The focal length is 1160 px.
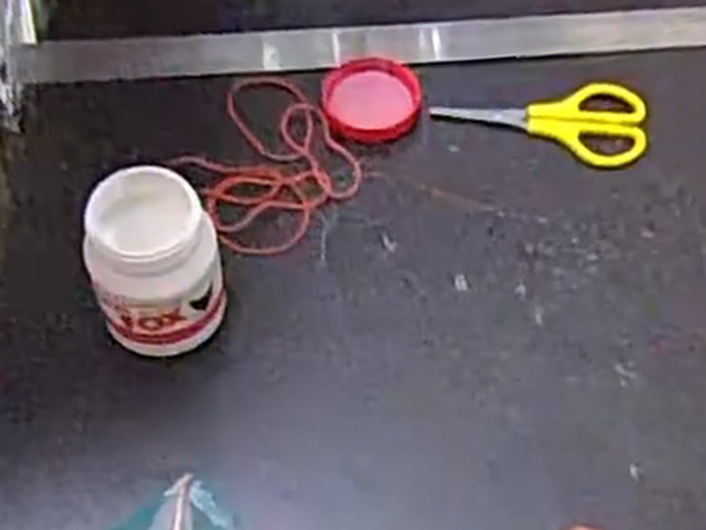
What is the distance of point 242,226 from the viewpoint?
592mm

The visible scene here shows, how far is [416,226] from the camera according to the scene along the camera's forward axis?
0.594 meters

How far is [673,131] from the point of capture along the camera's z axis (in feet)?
2.033

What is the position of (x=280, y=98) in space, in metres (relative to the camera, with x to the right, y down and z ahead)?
(-0.040, -0.092, 0.641)

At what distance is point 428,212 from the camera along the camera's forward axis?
59.8 centimetres

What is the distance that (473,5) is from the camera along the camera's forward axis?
670mm

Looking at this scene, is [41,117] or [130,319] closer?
[130,319]

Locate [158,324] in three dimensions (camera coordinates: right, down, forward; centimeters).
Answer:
(-8.8, 2.7, 52.5)

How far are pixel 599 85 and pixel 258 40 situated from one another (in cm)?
19.3

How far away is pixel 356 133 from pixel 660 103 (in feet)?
0.552

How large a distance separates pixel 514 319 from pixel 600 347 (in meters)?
0.044

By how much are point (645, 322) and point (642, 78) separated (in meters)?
0.154

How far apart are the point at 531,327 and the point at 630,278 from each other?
0.057 metres

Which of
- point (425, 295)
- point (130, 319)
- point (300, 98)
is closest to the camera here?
point (130, 319)

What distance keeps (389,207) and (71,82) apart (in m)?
0.201

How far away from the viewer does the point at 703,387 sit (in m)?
0.549

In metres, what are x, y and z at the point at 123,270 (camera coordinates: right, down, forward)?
(-0.099, 0.002, 0.499)

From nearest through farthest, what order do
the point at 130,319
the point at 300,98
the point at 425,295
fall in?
the point at 130,319 → the point at 425,295 → the point at 300,98

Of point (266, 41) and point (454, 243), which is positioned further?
point (266, 41)

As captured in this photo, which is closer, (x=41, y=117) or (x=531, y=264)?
(x=531, y=264)

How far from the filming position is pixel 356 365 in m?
0.564

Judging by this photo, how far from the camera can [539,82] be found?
2.100 feet

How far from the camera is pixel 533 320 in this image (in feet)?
1.869
